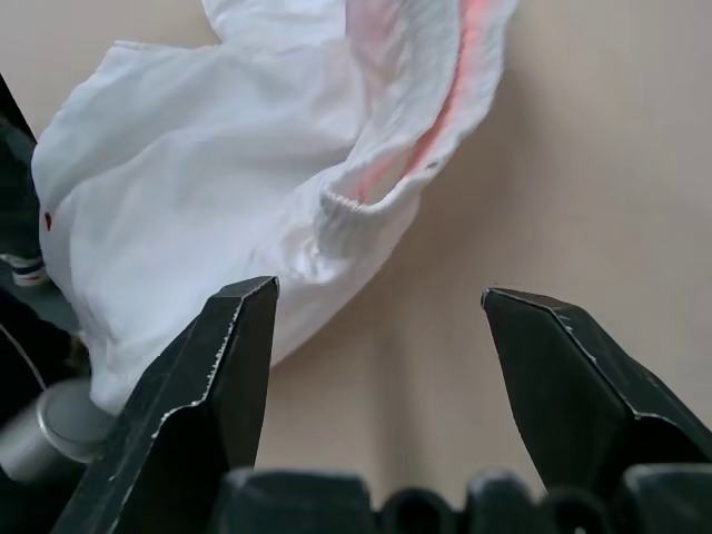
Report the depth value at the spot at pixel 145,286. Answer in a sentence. Along the camera's viewing axis, the spot at pixel 145,286 is 19.6 centimeters out.
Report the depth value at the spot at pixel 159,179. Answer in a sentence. Along the camera's viewing axis, the spot at pixel 159,179 is 22.9 centimeters out.
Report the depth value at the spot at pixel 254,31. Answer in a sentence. Along the camera's viewing axis, the spot at pixel 254,31 is 27.3 centimeters out.
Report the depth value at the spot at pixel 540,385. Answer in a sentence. Along the camera's viewing axis, the spot at pixel 540,385 is 7.5 centimeters out.
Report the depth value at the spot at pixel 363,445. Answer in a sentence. Along the camera's viewing axis, the spot at pixel 363,445 is 15.4 centimeters out.
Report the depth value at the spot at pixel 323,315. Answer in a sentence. Along the camera's viewing axis, the spot at pixel 323,315 is 15.2 centimeters out.
